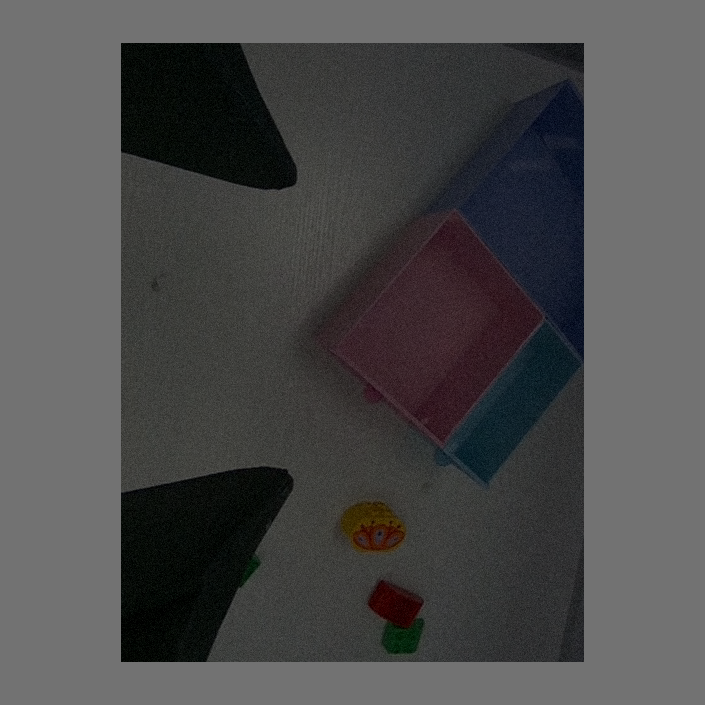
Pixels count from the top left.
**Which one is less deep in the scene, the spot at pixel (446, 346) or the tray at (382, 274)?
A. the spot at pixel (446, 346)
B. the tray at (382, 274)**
B. the tray at (382, 274)

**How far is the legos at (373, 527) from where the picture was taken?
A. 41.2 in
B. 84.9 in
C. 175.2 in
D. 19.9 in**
D. 19.9 in

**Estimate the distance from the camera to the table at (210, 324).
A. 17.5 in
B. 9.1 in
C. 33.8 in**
A. 17.5 in

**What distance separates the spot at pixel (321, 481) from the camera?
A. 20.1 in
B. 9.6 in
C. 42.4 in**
A. 20.1 in

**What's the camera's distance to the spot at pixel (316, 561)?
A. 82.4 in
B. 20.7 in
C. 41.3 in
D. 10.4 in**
B. 20.7 in

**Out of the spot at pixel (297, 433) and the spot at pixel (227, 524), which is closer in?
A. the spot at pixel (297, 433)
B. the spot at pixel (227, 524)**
B. the spot at pixel (227, 524)

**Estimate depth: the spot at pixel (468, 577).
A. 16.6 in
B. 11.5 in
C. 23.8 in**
C. 23.8 in

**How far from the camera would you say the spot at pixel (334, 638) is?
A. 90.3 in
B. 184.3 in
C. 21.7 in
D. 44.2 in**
C. 21.7 in

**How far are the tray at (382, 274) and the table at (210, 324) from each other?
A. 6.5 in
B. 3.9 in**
A. 6.5 in

